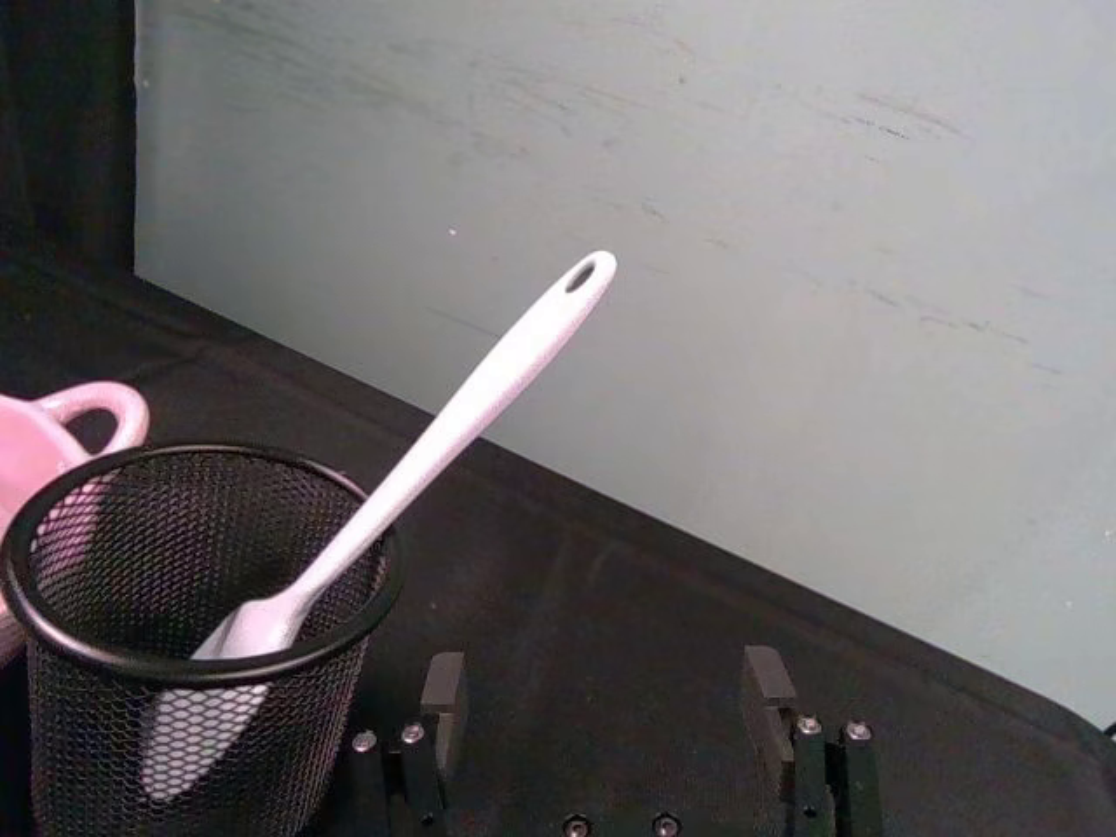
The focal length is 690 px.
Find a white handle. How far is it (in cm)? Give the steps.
Position in the image: (541, 332)
Edges: (305, 597), (610, 255)
Apparent size = sqrt((610 - 305)^2 + (597 - 255)^2) = 458 px
Real size ≈ 12.7 cm
Depth = focal length * real size / apparent size = 690 * 12.7 / 458 = 19.1 cm
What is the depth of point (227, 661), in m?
0.143
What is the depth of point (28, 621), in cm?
13.6
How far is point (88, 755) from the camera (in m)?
0.147
